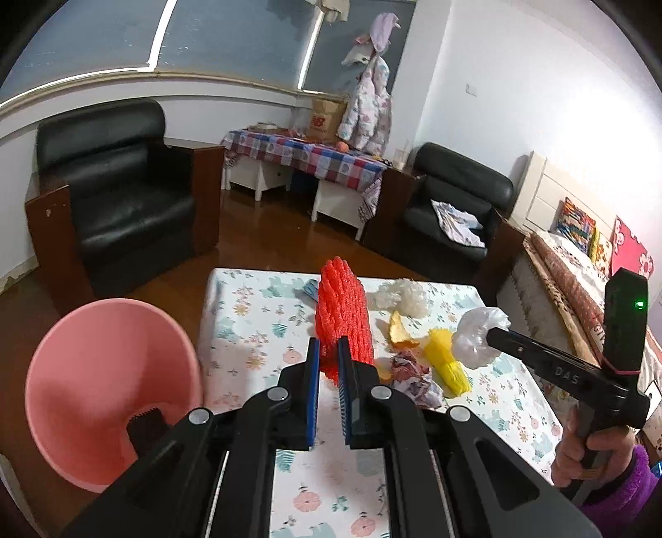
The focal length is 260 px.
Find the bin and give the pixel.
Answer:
[111,389]

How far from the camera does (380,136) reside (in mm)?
1718

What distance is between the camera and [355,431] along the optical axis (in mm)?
66

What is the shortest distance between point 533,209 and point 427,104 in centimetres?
115.9

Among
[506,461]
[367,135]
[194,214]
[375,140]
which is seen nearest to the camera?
[506,461]

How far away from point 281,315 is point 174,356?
0.154 metres

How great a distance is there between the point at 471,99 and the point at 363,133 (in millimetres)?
970

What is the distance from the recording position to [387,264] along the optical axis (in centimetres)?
153.9

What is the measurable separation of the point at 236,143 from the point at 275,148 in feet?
1.334

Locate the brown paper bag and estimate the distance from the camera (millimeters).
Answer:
(326, 118), 1619 millimeters

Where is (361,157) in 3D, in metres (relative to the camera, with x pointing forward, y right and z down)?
(1.544, 0.212, -0.816)

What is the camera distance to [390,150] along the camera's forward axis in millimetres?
1782

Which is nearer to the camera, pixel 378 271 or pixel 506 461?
pixel 506 461

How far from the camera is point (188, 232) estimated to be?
1027 millimetres

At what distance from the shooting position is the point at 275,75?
1.689 meters

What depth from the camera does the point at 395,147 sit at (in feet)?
5.812

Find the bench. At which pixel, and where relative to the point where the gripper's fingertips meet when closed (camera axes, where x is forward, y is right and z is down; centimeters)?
[248, 314], offset (19.6, -10.9, 0.9)

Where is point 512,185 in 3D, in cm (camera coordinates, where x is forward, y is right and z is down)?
(147.3, 138.3, -72.8)

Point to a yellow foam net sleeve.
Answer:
[448, 364]

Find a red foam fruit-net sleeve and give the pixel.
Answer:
[343,314]

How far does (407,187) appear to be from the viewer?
4.334ft

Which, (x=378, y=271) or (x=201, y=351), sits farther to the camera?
(x=378, y=271)
